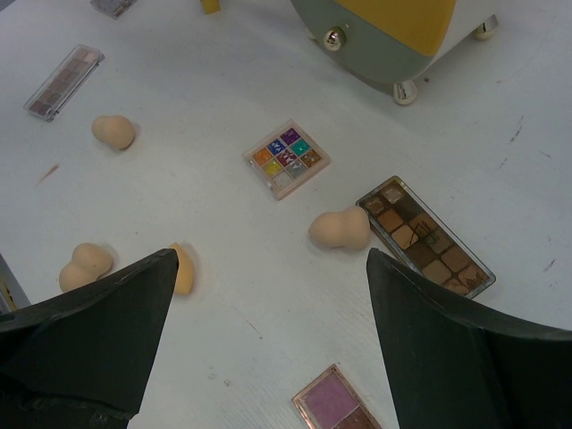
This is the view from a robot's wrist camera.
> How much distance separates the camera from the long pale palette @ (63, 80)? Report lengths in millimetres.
Close to 517mm.
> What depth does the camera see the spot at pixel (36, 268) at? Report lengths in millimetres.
The depth is 397mm.
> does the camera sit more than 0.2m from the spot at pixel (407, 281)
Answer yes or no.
No
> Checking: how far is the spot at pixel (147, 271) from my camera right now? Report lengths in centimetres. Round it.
About 12cm from the camera.
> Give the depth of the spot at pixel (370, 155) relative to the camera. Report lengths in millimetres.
367mm, roughly.
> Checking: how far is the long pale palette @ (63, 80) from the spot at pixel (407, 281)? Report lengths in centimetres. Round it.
About 60cm.
